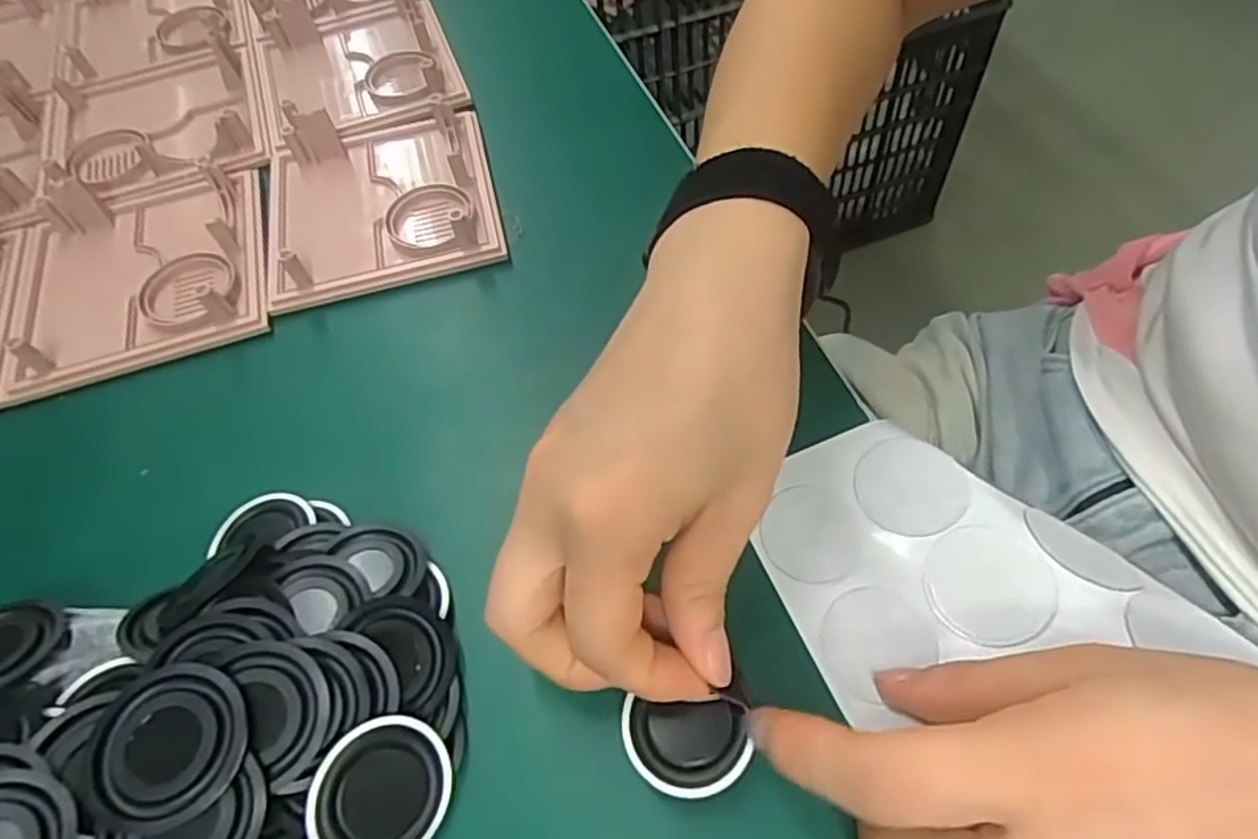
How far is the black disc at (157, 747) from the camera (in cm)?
19.7
